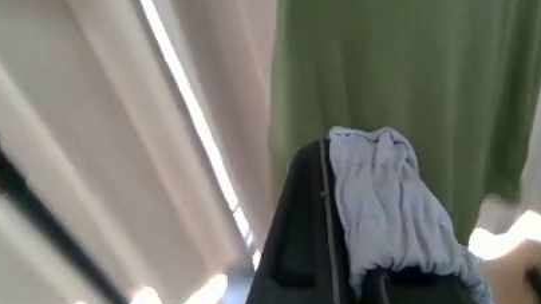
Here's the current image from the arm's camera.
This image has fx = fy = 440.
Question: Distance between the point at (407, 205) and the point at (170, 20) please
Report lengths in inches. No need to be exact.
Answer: ~24 inches

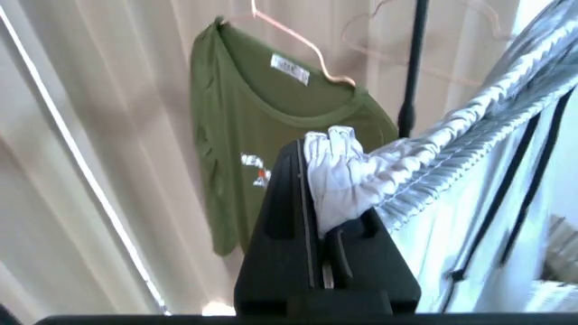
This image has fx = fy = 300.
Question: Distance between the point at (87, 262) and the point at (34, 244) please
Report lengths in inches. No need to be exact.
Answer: ~5 inches

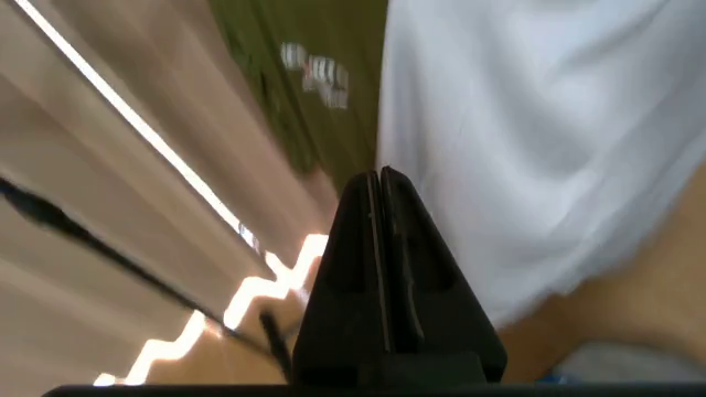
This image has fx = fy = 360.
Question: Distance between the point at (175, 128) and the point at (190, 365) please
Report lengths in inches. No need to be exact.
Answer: ~31 inches

